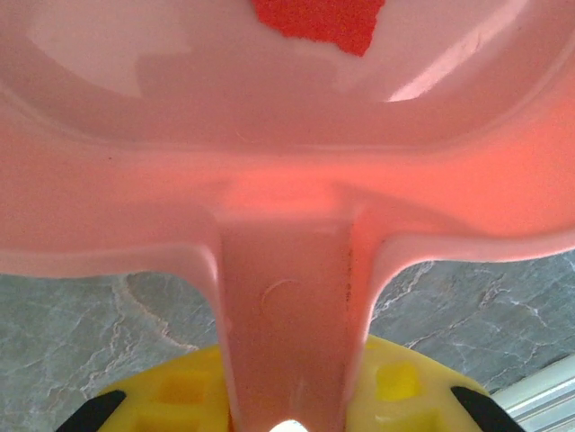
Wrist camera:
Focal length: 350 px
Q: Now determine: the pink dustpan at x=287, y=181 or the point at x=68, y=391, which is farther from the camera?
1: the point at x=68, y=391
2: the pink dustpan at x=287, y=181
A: 1: the point at x=68, y=391
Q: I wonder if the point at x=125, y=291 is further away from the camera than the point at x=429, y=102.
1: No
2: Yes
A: 2: Yes
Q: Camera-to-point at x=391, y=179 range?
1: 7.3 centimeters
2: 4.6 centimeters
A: 1: 7.3 centimeters
